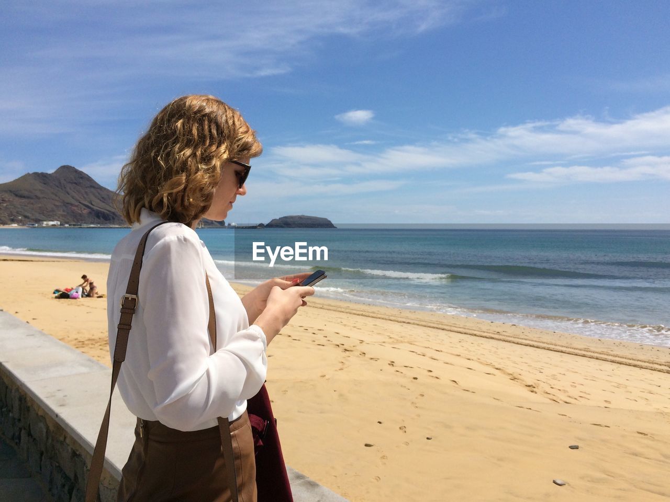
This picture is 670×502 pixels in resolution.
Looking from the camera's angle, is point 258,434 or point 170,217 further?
point 258,434

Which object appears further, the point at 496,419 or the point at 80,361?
the point at 496,419

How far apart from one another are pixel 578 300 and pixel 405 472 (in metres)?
17.9

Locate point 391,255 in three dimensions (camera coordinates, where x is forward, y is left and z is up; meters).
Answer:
(49.50, -5.89, -0.52)

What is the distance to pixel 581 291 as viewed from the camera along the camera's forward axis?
21891 millimetres

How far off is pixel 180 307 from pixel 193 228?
36 cm

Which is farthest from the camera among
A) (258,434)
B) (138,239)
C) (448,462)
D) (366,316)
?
(366,316)

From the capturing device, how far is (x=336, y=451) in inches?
146

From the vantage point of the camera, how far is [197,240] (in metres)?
1.11

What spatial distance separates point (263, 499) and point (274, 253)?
1.41 metres

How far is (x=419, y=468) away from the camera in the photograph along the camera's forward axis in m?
3.50

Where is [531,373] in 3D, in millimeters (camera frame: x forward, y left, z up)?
(7672, -3149, -1963)

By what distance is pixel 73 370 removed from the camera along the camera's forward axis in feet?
11.2

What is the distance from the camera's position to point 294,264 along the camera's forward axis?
3606cm

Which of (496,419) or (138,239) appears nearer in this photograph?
(138,239)

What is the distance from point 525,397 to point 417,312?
29.2ft

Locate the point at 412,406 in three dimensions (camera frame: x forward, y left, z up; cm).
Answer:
(500, -81, -162)

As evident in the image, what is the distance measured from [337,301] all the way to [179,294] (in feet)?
51.0

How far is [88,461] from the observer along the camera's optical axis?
2332 mm

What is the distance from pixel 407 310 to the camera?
15352mm

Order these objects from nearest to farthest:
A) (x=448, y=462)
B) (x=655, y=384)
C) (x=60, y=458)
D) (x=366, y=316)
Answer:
(x=60, y=458), (x=448, y=462), (x=655, y=384), (x=366, y=316)

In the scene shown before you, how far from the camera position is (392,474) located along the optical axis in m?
3.36

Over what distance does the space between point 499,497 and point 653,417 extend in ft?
13.1
